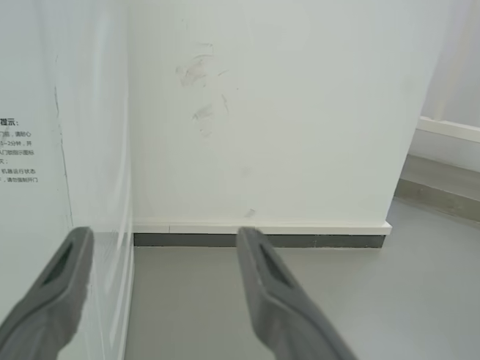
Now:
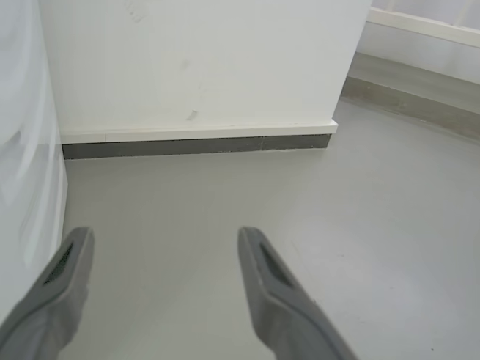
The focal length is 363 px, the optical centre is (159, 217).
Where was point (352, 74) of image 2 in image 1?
[403, 177]
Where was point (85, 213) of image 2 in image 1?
[148, 297]
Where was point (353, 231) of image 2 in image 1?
[412, 333]
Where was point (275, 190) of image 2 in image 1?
[330, 286]
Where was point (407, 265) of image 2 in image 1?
out of view
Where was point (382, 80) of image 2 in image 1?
[435, 182]
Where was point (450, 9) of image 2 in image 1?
out of view
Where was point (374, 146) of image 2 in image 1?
[430, 247]
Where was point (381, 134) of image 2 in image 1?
[437, 235]
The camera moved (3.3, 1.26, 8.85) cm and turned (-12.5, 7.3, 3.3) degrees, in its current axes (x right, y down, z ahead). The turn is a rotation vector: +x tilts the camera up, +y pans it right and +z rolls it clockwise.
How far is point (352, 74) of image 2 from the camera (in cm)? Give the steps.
Match in image 1: (403, 177)
Lens distortion: small
With the camera's turn undone = (403, 177) rotated by (12.5, -7.3, -3.3) degrees = (346, 87)
Disparity in y = 87 - 74 = 13 px
Pixels from centre = 87 - 217 = -130 px
Depth = (focal length · move down - pixels from centre · move ahead) / disparity = (363 · 1.26 - (-130) · 8.85) / 13 = (457.38 - (-1150.5)) / 13 = 1607.88 / 13 = 123.7 cm
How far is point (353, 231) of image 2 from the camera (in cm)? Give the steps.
Match in image 1: (412, 333)
Lens distortion: too large to triangulate
Depth ≈ 73.7 cm
